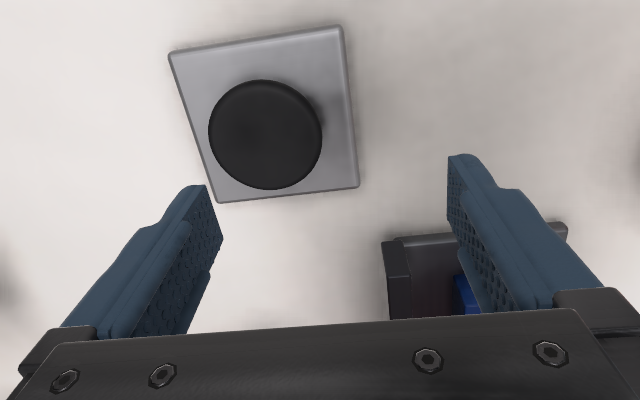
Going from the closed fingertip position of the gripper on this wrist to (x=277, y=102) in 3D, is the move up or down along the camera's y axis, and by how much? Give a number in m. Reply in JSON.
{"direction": "up", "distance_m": 0.056}

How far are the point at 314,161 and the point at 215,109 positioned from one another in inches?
2.59

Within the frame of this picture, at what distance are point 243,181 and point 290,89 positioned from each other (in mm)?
66

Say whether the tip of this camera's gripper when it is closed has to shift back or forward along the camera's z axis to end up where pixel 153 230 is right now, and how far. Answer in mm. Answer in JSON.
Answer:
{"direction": "back", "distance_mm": 30}

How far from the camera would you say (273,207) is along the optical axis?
29.2 centimetres

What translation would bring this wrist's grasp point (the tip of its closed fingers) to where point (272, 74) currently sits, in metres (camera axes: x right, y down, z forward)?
(-0.032, -0.078, 0.078)

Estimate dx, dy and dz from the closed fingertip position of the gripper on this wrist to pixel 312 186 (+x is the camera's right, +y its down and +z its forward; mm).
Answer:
(-8, -10, 117)

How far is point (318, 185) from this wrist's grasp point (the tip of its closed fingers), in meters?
0.117

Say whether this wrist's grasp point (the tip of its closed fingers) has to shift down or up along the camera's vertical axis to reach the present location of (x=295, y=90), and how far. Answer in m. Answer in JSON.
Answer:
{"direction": "up", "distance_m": 0.064}

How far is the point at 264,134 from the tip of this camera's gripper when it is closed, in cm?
8.9

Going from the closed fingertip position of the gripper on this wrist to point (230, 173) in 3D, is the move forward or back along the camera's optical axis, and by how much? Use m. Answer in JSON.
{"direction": "forward", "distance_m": 0.085}

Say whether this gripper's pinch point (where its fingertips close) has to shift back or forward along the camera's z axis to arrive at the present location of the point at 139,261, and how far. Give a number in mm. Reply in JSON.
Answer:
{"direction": "back", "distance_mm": 44}

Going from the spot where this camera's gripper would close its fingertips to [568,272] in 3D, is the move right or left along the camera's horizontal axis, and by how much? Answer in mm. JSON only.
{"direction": "right", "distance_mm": 51}

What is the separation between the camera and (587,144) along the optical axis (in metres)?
0.257

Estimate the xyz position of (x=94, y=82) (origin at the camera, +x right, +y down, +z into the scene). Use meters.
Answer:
(-0.149, -0.078, 0.249)

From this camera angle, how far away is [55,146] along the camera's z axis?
27.4cm

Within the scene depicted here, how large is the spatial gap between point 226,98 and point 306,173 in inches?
2.56

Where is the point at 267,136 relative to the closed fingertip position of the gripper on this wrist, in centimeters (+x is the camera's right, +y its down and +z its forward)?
(-3.4, -3.8, 7.1)

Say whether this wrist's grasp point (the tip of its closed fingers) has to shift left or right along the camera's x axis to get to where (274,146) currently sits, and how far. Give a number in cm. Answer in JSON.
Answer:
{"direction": "left", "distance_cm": 3.1}

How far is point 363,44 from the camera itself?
0.230 m
